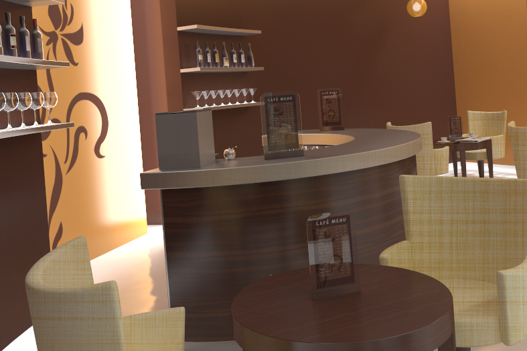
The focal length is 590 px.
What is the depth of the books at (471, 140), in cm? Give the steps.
Edge pixels: (452, 140), (490, 140)
Real span: about 50.1 cm
Apparent span = 490 - 452 = 38 px
Distance from the camera = focal length * real span / apparent span = 590 * 50.1 / 38 = 777.9 cm
